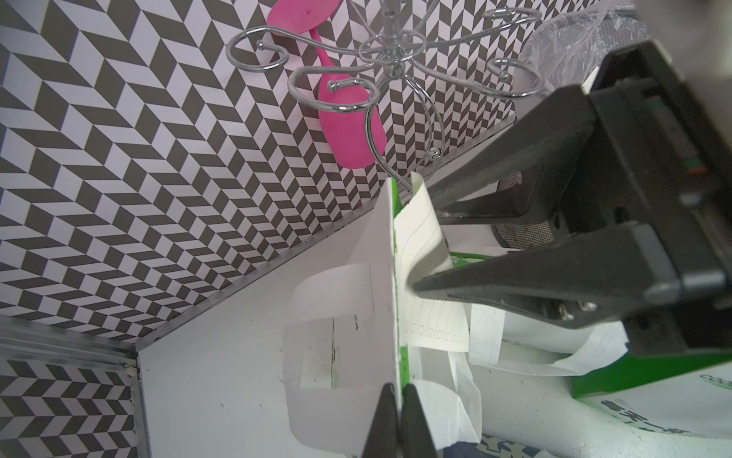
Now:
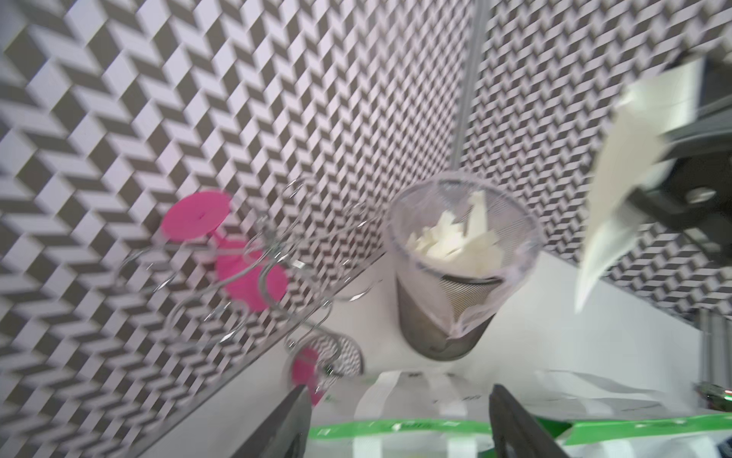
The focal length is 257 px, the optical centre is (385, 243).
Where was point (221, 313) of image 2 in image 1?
[314, 171]
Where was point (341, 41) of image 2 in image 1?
out of view
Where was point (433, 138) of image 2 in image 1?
out of view
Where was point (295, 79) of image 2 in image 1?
out of view
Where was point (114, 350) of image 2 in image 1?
[228, 180]
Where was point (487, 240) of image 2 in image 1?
hidden
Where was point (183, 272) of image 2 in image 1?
[281, 111]
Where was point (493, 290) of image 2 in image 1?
hidden
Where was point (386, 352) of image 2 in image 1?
[475, 244]
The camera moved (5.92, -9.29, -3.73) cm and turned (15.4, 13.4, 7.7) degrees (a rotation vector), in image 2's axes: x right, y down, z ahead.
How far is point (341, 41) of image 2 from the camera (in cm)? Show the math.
Match in image 1: out of view, so can't triangulate
Estimated depth ≈ 39.9 cm
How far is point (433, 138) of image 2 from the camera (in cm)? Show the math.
Match in image 1: out of view, so can't triangulate
Estimated depth ≈ 70.6 cm
